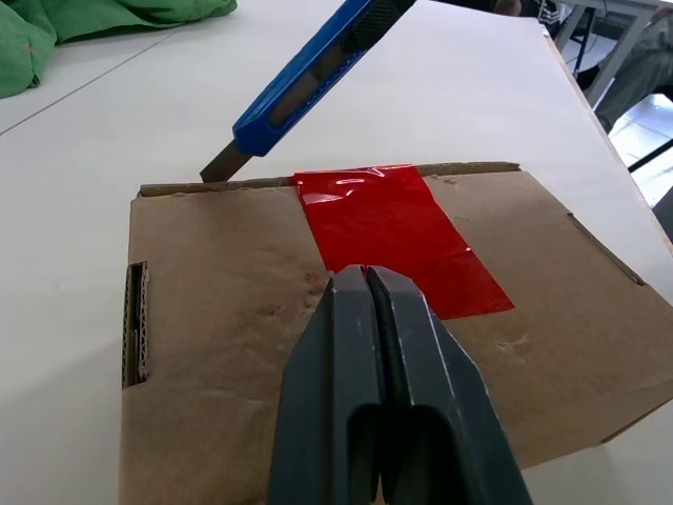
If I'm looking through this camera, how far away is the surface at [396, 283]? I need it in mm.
83 mm

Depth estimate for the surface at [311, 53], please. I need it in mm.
124 mm

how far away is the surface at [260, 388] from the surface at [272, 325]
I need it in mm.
17 mm

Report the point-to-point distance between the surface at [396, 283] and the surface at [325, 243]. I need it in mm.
48 mm

